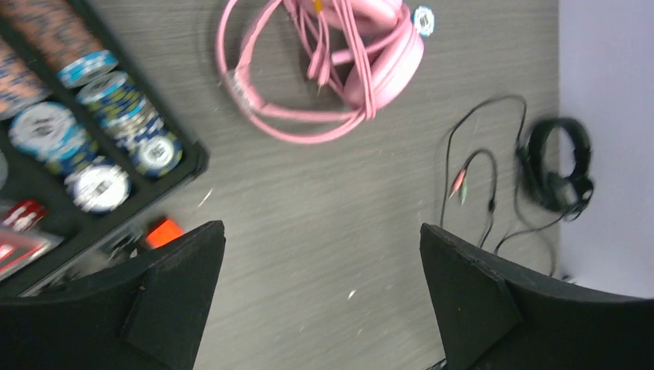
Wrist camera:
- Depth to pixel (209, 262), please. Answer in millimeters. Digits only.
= 131
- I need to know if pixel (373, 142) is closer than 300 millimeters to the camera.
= No.
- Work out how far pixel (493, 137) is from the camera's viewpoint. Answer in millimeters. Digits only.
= 565
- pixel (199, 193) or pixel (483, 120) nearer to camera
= pixel (199, 193)
